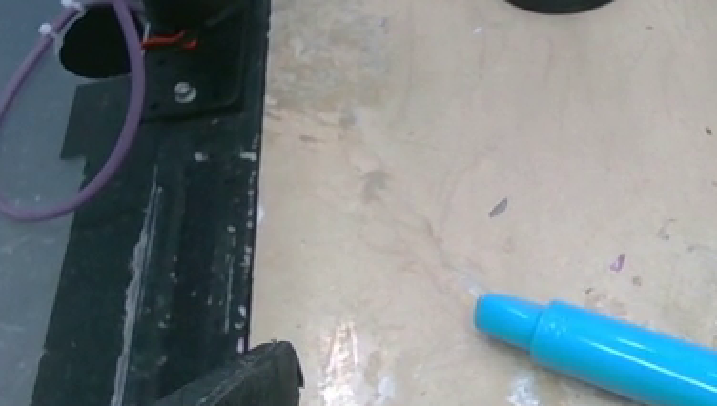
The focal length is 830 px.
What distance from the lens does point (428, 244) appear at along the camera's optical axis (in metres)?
0.46

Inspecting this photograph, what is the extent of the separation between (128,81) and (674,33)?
1.177ft

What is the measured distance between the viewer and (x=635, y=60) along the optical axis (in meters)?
0.49

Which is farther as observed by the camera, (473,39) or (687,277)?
(473,39)

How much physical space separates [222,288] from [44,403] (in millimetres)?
104

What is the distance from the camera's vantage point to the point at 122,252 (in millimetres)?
504

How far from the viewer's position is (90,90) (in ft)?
1.97

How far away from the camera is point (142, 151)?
55.1cm

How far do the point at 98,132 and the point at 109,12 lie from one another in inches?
4.63

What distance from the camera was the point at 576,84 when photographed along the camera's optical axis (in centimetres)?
49.6

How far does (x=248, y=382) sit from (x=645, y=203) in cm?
35.0

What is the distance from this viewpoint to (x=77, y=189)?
54.6 cm

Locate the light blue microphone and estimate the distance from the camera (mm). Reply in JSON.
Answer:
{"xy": [651, 374], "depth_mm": 344}

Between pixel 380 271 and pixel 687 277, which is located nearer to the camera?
pixel 687 277

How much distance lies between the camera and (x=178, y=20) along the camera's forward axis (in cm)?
58.6

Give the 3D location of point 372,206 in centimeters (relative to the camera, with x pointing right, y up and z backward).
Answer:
(1.0, -0.3, -48.3)

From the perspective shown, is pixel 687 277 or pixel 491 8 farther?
pixel 491 8

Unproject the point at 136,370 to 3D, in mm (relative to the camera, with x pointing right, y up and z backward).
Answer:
(-112, -88, -453)
